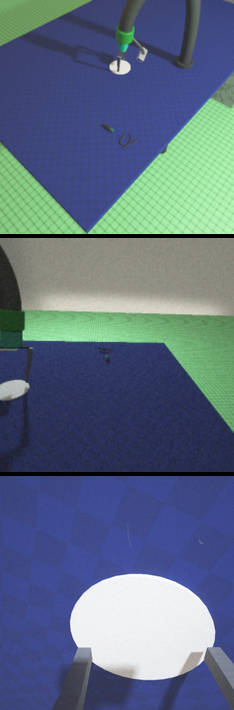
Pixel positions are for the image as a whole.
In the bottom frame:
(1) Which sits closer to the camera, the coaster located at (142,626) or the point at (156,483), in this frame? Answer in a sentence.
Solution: Of the point at (156,483) and the coaster located at (142,626), the one nearer the lens is the point at (156,483).
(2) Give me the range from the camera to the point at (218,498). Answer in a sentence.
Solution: Seen from the camera, the point at (218,498) lies at a depth of 3 inches.
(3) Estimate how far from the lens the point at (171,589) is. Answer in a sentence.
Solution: The estimated depth of the point at (171,589) from the camera is 4 inches.
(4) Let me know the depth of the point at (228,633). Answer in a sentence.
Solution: From the lens, the point at (228,633) is about 4 inches away.
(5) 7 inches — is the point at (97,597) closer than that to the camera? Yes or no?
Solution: Yes
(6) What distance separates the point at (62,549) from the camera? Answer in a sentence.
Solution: Seen from the camera, the point at (62,549) lies at a depth of 4 inches.
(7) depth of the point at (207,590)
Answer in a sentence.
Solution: From where the picture was taken, the point at (207,590) is about 4 inches away.
